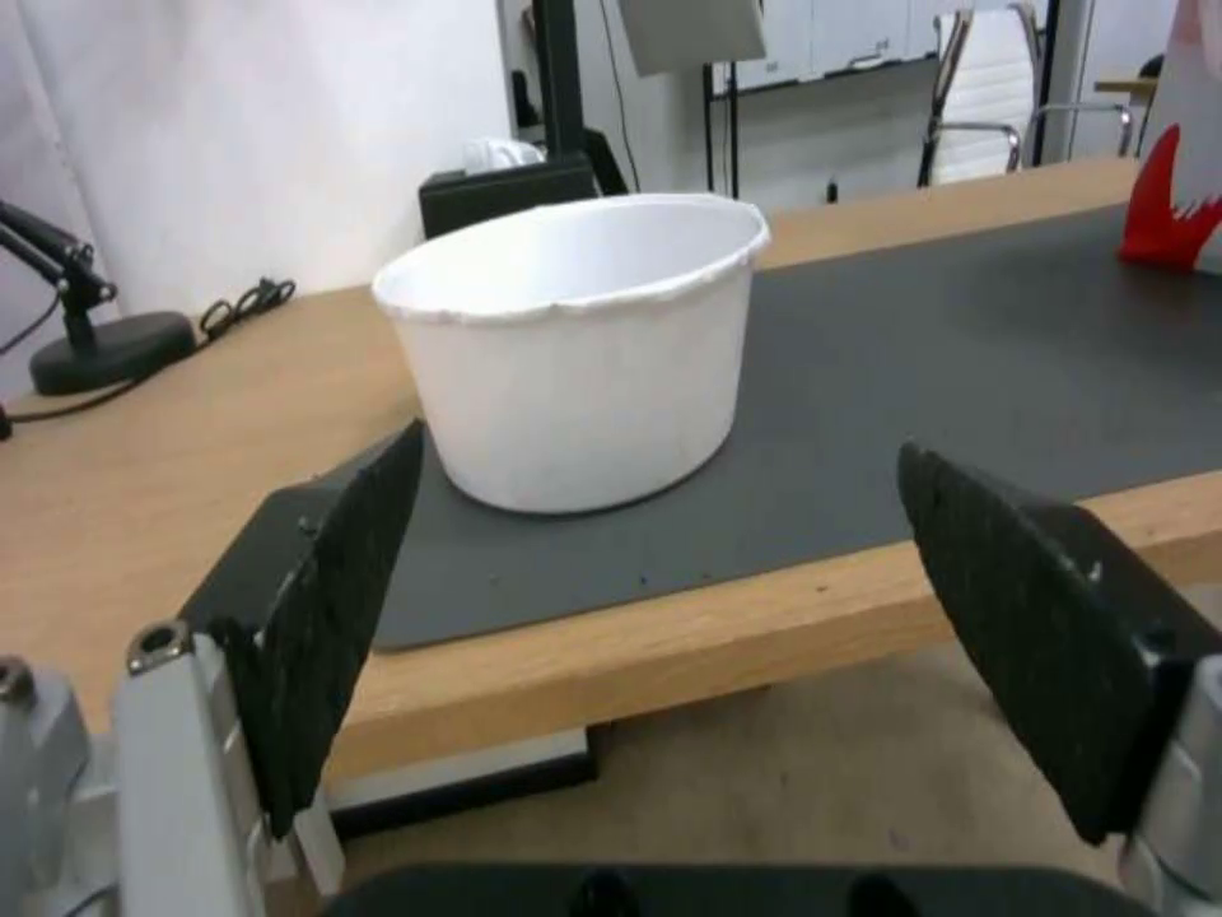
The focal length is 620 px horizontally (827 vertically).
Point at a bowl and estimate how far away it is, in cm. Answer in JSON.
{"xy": [579, 357], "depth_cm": 27.8}
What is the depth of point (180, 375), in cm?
60.7
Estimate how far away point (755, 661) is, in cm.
25.5
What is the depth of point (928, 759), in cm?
113.4
